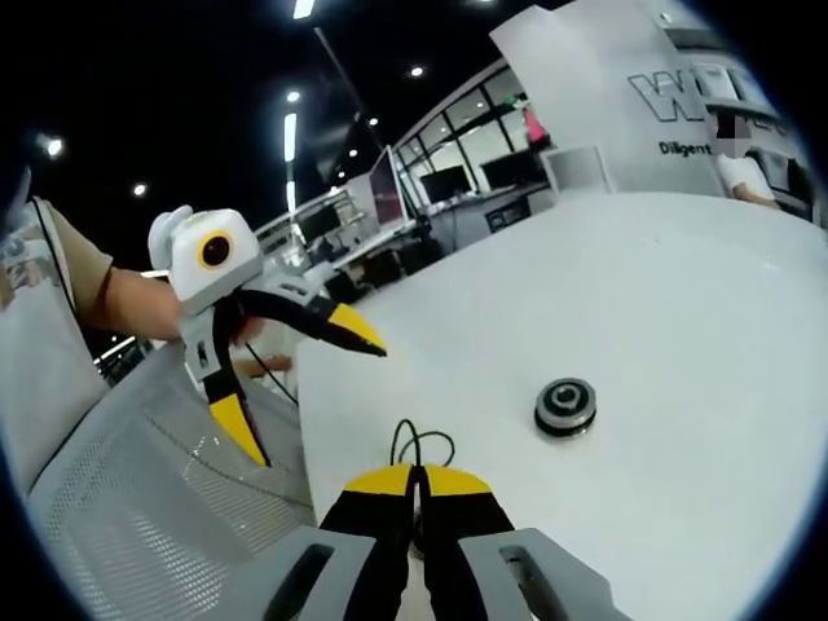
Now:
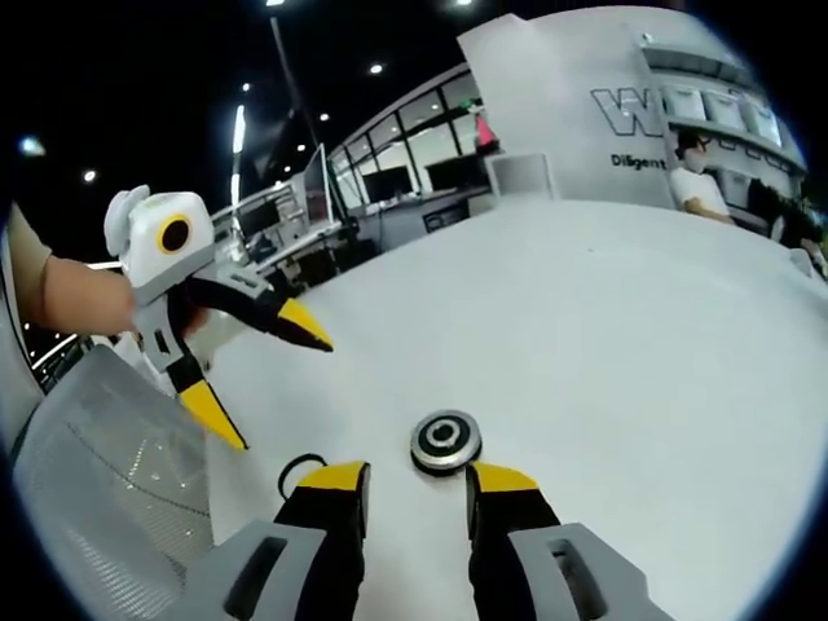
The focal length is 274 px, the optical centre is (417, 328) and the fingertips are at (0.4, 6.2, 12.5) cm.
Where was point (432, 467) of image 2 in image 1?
[557, 426]
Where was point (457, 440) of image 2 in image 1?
[578, 403]
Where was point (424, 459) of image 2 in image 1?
[550, 419]
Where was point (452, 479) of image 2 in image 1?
[571, 439]
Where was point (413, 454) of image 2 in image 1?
[537, 416]
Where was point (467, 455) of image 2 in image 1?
[585, 417]
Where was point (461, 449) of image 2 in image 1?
[580, 411]
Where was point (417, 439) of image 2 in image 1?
[542, 401]
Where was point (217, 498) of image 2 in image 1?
[318, 482]
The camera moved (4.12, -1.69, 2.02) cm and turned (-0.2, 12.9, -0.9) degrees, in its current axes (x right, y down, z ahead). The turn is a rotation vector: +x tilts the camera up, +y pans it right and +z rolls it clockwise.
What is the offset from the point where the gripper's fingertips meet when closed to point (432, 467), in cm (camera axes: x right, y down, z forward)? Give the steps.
In image 1: (557, 426)
Lens distortion: too large to triangulate
Depth by eye: about 13.8 cm
Right of the camera: about 0.9 cm
Down from the camera: about 7.7 cm
Offset = (right, down, depth) - fingertips = (0.9, 7.7, 13.8) - (0.4, 6.2, 12.5) = (0.5, 1.5, 1.3) cm
Would the fingertips close on that exact spot? maybe
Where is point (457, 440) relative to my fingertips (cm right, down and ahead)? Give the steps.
In image 1: (578, 403)
Lens distortion: too large to triangulate
Depth by eye: about 14.3 cm
Right of the camera: about 2.2 cm
Down from the camera: about 6.3 cm
Offset = (right, down, depth) - fingertips = (2.2, 6.3, 14.3) - (0.4, 6.2, 12.5) = (1.8, 0.1, 1.8) cm
Would the fingertips close on that exact spot? no
